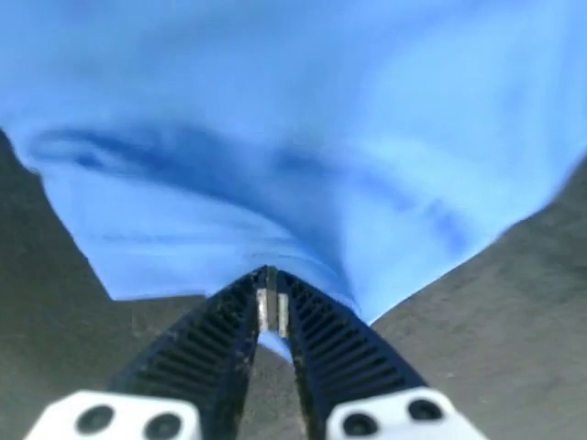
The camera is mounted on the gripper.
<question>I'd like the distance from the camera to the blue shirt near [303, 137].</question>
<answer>I'd say 0.134 m.</answer>
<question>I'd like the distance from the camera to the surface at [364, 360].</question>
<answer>I'd say 0.091 m.</answer>
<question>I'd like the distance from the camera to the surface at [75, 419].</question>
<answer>I'd say 0.072 m.</answer>
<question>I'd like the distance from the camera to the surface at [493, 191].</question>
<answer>I'd say 0.136 m.</answer>
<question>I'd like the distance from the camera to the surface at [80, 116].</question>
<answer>I'd say 0.136 m.</answer>
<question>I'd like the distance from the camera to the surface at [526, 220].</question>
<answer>I'd say 0.143 m.</answer>
